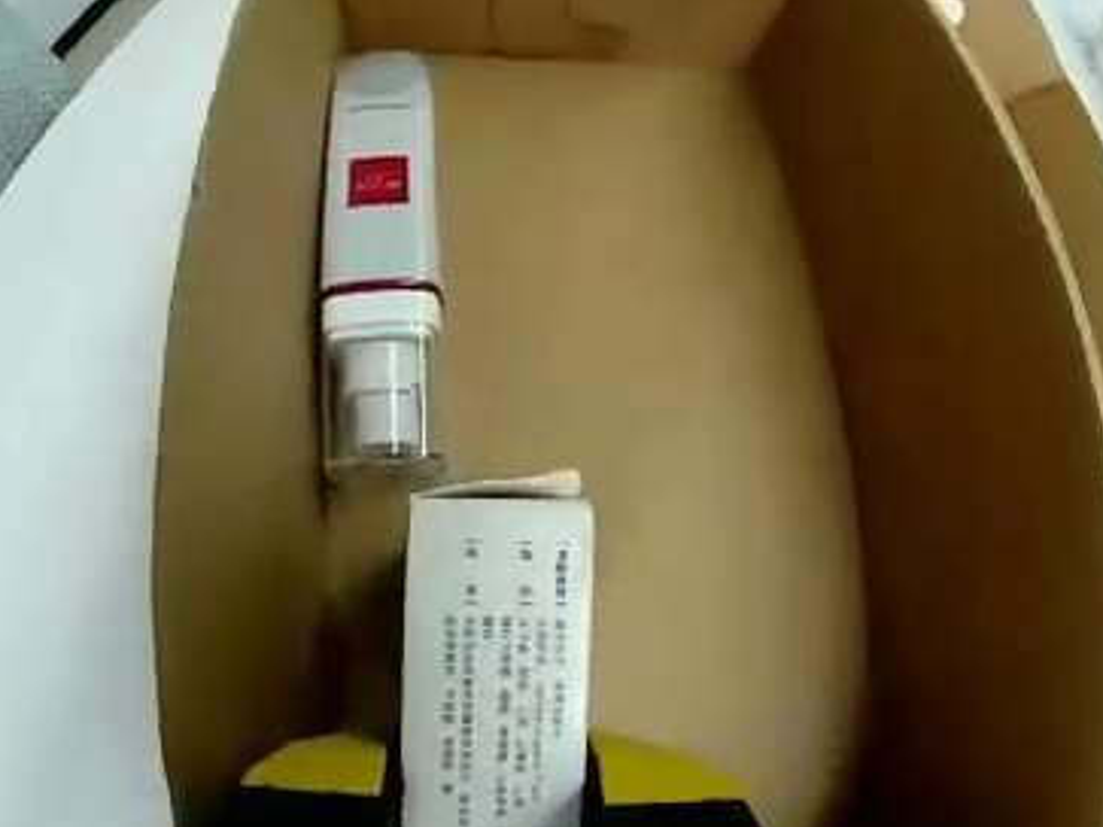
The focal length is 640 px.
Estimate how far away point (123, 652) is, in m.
0.145
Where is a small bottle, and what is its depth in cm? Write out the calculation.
Position in the image: (381, 186)
Edges: (323, 266), (436, 266)
Size in the image = 436 − 323 = 113 px
Real size ≈ 2.6 cm
Depth = focal length × real size ÷ size in the image = 640 × 2.6 ÷ 113 = 14.7 cm
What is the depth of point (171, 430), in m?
0.073
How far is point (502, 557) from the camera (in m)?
0.092
